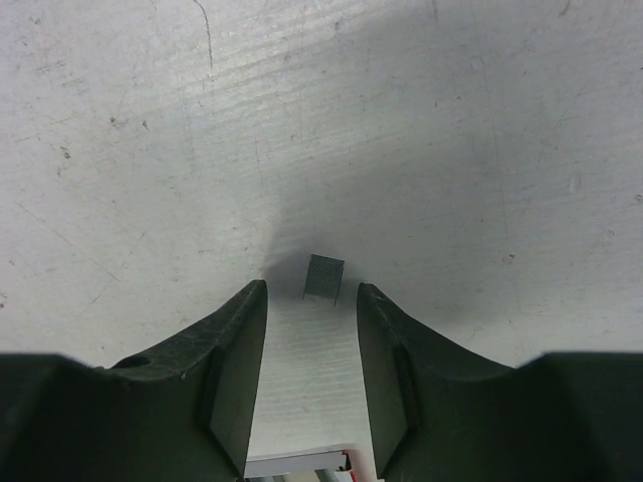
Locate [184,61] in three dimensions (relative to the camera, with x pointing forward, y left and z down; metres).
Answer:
(0.125, 0.043, -0.057)

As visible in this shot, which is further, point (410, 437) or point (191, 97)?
point (191, 97)

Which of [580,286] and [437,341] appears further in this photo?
[580,286]

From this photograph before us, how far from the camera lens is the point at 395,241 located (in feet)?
0.47

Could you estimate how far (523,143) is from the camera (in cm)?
12.4

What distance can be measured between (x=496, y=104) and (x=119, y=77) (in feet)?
0.40

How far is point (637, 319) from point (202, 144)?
0.555 feet

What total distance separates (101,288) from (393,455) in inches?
5.44

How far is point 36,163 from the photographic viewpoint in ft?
0.47

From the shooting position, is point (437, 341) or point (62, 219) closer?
point (437, 341)

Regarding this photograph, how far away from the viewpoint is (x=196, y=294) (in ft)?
0.53

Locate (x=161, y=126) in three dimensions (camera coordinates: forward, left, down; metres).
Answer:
(0.134, 0.054, -0.039)

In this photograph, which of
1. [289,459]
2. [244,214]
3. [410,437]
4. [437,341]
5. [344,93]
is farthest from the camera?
[289,459]

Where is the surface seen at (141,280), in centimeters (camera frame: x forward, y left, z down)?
(16.1, 7.3, 1.7)

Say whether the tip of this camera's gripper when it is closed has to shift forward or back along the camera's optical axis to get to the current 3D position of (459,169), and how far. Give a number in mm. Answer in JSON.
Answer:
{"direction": "back", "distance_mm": 20}

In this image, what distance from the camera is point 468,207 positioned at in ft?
0.44

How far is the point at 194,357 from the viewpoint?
2.99 inches

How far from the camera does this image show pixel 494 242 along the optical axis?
13.8 cm

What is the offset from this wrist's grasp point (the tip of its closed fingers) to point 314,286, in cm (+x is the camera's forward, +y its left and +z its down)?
(0.4, -0.1, -0.1)

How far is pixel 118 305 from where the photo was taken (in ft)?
0.55

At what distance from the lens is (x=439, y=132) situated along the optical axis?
0.12 meters

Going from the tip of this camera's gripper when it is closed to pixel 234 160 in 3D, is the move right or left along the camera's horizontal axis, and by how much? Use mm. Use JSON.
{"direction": "left", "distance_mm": 26}

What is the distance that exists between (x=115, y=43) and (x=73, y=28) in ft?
0.04

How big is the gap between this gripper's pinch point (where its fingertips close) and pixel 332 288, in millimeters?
8

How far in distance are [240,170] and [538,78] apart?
0.10 metres

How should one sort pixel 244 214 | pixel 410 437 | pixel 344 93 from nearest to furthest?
pixel 410 437 < pixel 344 93 < pixel 244 214

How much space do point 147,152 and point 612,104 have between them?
15.0 centimetres
